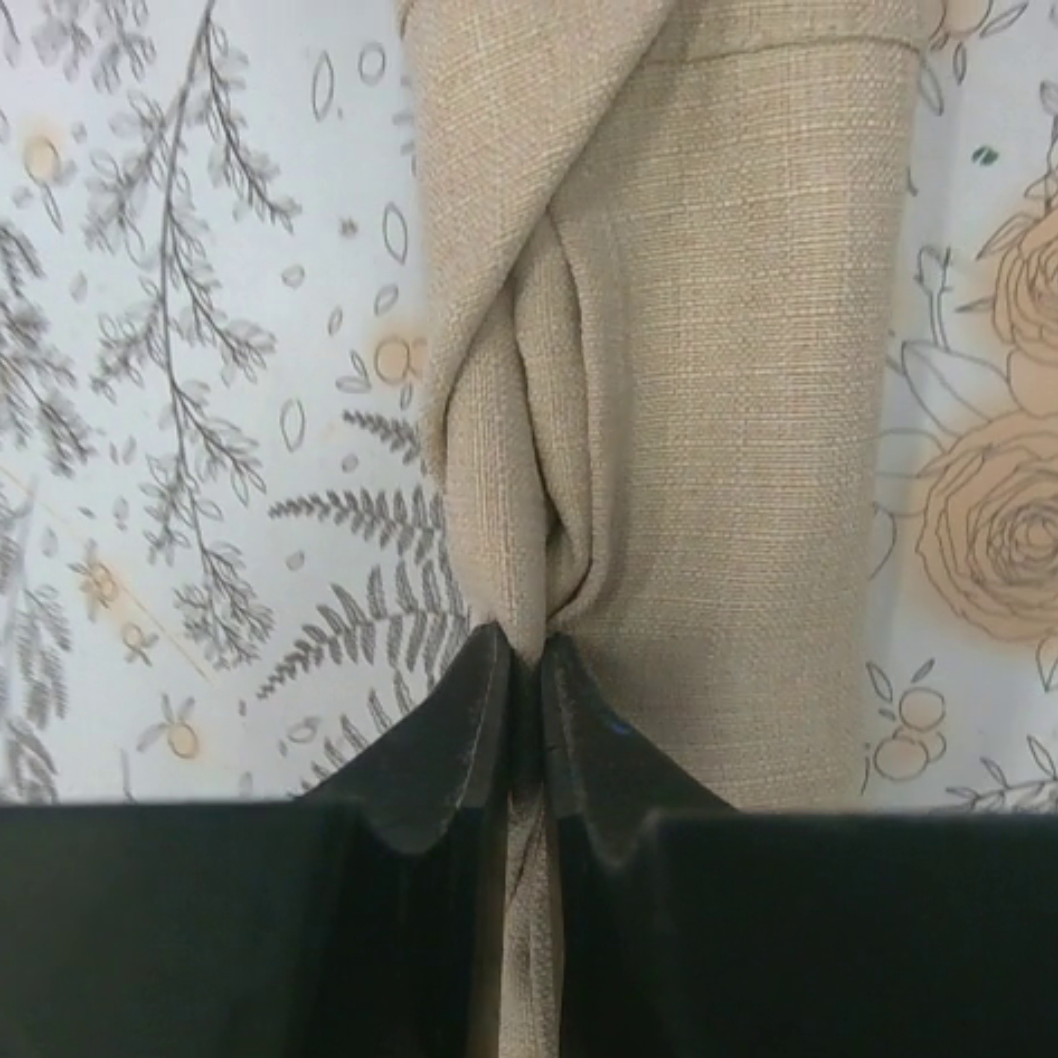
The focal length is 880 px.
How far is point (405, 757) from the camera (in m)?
0.090
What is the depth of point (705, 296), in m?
0.138
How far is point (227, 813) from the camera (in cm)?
3.4
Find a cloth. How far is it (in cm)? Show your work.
Location: (665, 184)
Edge pixels: (428, 403), (877, 403)
Apparent span = 877 - 428 = 449 px
Physical span ≈ 6.9 cm
Distance from the camera = focal length · physical span / apparent span = 880 · 6.9 / 449 = 13.5 cm
